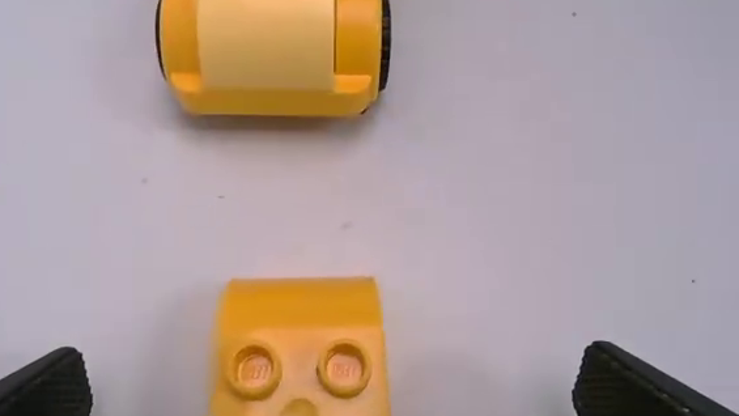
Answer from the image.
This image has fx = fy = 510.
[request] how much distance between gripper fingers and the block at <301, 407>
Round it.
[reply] 0.01m
